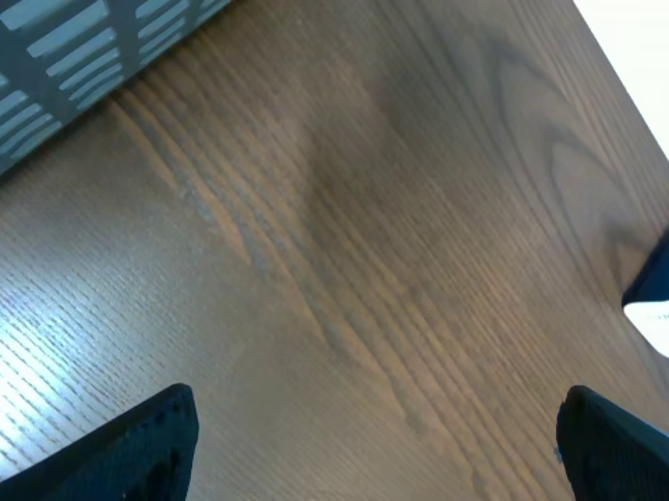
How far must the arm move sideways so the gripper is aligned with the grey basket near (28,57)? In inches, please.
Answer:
3.9 inches to the left
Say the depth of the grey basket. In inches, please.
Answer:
approximately 5.1 inches
